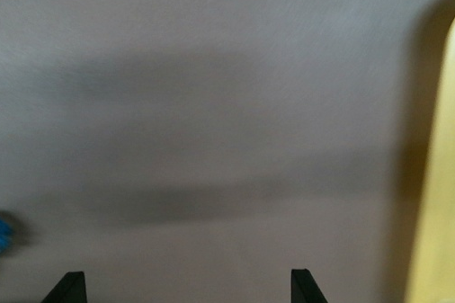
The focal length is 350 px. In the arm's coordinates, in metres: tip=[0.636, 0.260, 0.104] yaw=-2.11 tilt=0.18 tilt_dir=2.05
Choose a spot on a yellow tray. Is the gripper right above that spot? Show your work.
Yellow tray: at (452, 288)
Spot straight below the gripper: (208, 192)
Error right in the image ≈ 0.192 m
Error up in the image ≈ -0.080 m
Image right, in the arm's axes = (cos(yaw), sin(yaw)) = (cos(-2.11), sin(-2.11)) = (-0.513, -0.858)
Image up, in the arm's axes = (-sin(yaw), cos(yaw)) = (0.858, -0.513)
Move = error right * image right + error up * image up = 0.192 * (-0.513, -0.858) + (-0.080) * (0.858, -0.513) = (-0.167, -0.124) m
Target = tip + move = (0.636, 0.260) + (-0.167, -0.124) = (0.469, 0.136) m
Length of the move = sqrt((-0.167)^2 + (-0.124)^2) = 0.208 m
Lined up (within 0.02 m)? 0.208 >= 0.02, so no
